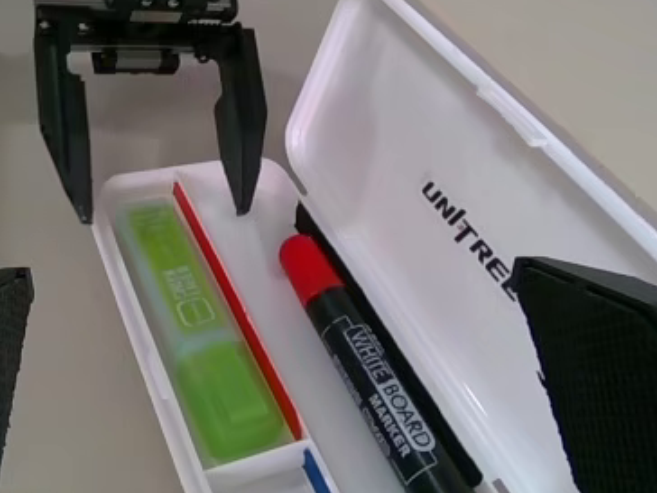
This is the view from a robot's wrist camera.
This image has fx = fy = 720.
[INFO] real distance the surface at 331,47 to the surface at 249,463: 15.1 centimetres
[INFO] real distance the surface at 358,372 to the surface at 647,427: 16.2 centimetres
[INFO] real distance the surface at 300,459 to the surface at 645,443: 16.0 centimetres
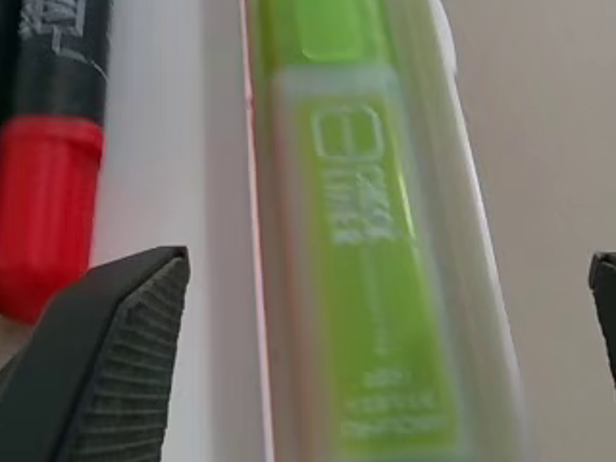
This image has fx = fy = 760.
[INFO] real distance the surface at 414,397 to the surface at 149,372: 3.8 centimetres
[INFO] real distance the surface at 228,397 to the surface at 303,451: 1.5 centimetres
[INFO] real distance the surface at 368,143 to the surface at 355,287: 2.7 centimetres
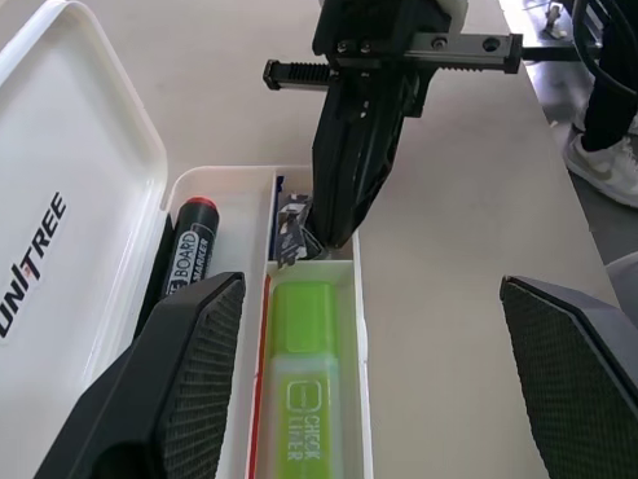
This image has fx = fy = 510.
[INFO] real distance the surface at 212,376 to the surface at 233,175: 18.4 centimetres
[INFO] real distance the surface at 441,187 to the surface at 251,460: 18.2 centimetres
[INFO] real distance the surface at 557,401 to the surface at 231,324: 5.8 centimetres
